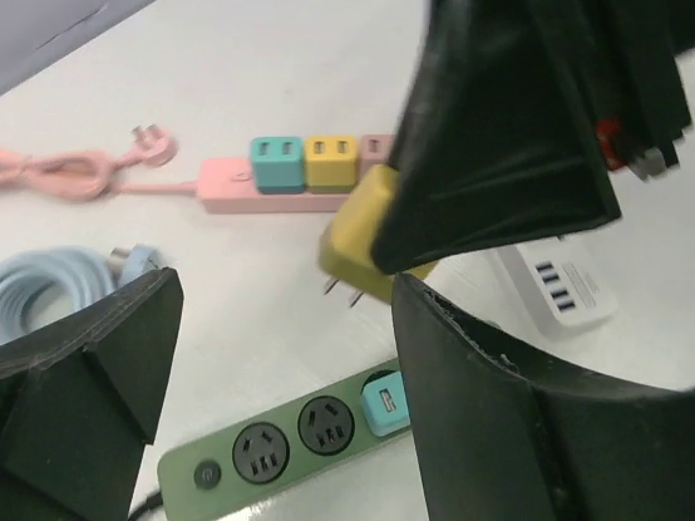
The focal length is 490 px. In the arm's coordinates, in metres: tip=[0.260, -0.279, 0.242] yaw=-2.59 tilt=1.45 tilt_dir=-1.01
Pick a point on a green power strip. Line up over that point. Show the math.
Green power strip: at (202, 486)
Going straight down, the gripper lands at: (315, 412)
Offset right in the image ≈ -0.070 m
Offset up in the image ≈ -0.044 m
Image right, in the arm's axes = (cos(yaw), sin(yaw)) = (cos(-2.59), sin(-2.59)) = (-0.852, -0.524)
Image up, in the arm's axes = (-sin(yaw), cos(yaw)) = (0.524, -0.852)
Move = offset right × image right + offset up × image up = -0.070 × (-0.852, -0.524) + (-0.044) × (0.524, -0.852) = (0.037, 0.074) m
Goal = tip + move = (0.260, -0.279) + (0.037, 0.074) = (0.297, -0.205) m
Length of the move = √(0.037² + 0.074²) = 0.083 m
Lined up before moving (within 0.02 m)? 0.083 ≥ 0.02, so no
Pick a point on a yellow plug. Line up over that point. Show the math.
Yellow plug: at (345, 245)
Going straight down, the gripper lands at: (315, 412)
Offset right in the image ≈ 0.020 m
Offset up in the image ≈ 0.029 m
Image right, in the arm's axes = (cos(yaw), sin(yaw)) = (cos(-2.59), sin(-2.59)) = (-0.852, -0.524)
Image up, in the arm's axes = (-sin(yaw), cos(yaw)) = (0.524, -0.852)
Move = offset right × image right + offset up × image up = 0.020 × (-0.852, -0.524) + 0.029 × (0.524, -0.852) = (-0.002, -0.035) m
Goal = tip + move = (0.260, -0.279) + (-0.002, -0.035) = (0.258, -0.314) m
Length of the move = √((-0.002)² + (-0.035)²) = 0.035 m
Lined up before moving (within 0.02 m)? 0.035 ≥ 0.02, so no
